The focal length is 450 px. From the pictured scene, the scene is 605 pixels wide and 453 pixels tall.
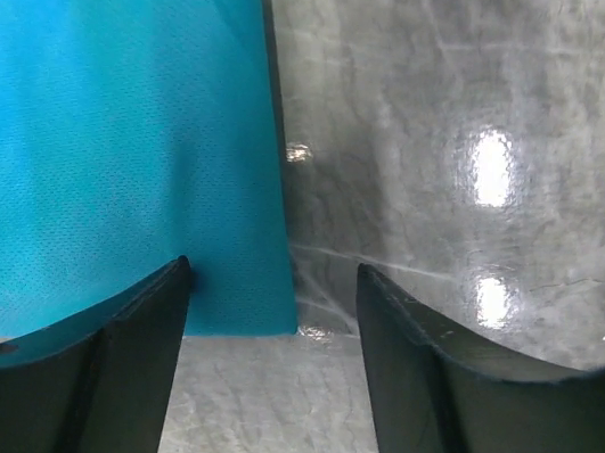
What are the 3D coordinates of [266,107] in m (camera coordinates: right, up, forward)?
(-0.012, 0.038, 0.142)

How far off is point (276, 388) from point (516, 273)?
9.6 cm

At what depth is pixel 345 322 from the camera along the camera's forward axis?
6.33 inches

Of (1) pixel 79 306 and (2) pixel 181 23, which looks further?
(1) pixel 79 306

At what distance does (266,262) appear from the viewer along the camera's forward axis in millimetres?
151

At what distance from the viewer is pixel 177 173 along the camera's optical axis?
0.145 m

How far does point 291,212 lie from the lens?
6.06 inches

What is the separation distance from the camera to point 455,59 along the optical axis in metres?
0.137

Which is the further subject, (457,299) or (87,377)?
(457,299)

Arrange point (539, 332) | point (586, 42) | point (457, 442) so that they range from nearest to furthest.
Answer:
point (457, 442)
point (586, 42)
point (539, 332)

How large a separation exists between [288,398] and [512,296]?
0.089 meters

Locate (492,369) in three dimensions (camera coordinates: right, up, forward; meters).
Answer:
(0.028, -0.021, 0.067)

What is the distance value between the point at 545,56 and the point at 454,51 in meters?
0.027

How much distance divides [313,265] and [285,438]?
0.237 ft

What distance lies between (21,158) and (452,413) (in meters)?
0.150

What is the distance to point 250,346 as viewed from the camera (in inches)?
6.59

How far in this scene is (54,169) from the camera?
0.146 m

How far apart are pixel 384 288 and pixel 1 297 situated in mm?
134

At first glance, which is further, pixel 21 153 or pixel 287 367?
pixel 287 367

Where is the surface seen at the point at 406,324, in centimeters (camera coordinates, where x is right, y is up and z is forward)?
(2.1, -2.0, 9.3)

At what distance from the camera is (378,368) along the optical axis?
0.113m

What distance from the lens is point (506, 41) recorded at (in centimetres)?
13.4

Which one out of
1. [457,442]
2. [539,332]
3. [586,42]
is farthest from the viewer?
[539,332]
